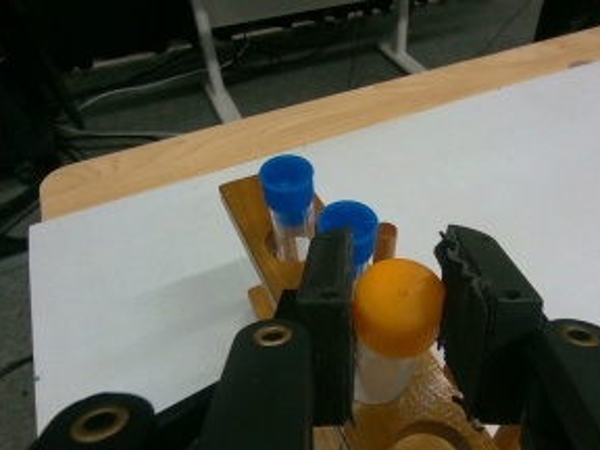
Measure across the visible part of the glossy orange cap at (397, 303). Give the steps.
Real span ≈ 2.0 cm
Opposite edges: (392, 357), (402, 260)
Span in pixels = √((402 − 392)² + (357 − 260)²) = 98 px
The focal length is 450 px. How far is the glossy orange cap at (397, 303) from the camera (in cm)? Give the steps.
Depth = focal length × real span ÷ span in pixels = 450 × 2.0 ÷ 98 = 9.2 cm
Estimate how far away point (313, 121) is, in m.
0.425
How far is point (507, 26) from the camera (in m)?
2.110
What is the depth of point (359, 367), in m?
0.100
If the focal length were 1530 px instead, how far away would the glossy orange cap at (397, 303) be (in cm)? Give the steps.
Depth = focal length × real span ÷ span in pixels = 1530 × 2.0 ÷ 98 = 31.2 cm
